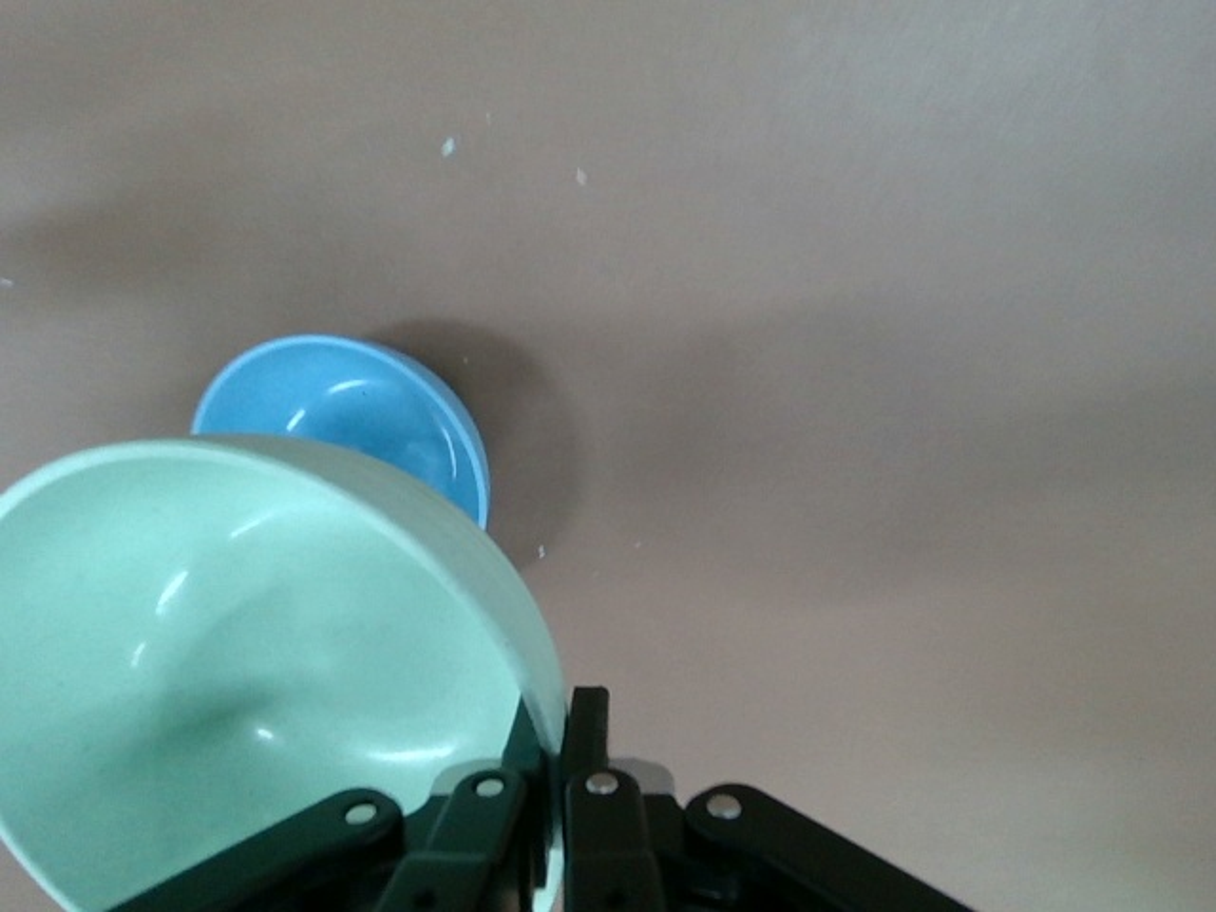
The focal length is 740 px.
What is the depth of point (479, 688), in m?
0.19
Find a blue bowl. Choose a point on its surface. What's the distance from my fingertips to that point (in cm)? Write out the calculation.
Where the fingertips would meet: pixel (564, 726), depth ≈ 16.4 cm
Blue bowl: pixel (352, 394), depth ≈ 32.7 cm
Forward = object depth − fingertip depth = 32.7 − 16.4 = 16.3 cm
Right of the fingertips ≈ -10.5 cm
Down from the fingertips ≈ -8.9 cm
Distance = √(forward² + right² + down²) = √(16.3² + (-10.5)² + (-8.9)²) = 21.3 cm
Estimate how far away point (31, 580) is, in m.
0.16
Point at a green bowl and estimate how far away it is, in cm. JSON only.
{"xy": [259, 626], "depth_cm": 19.2}
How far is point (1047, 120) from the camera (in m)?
0.28
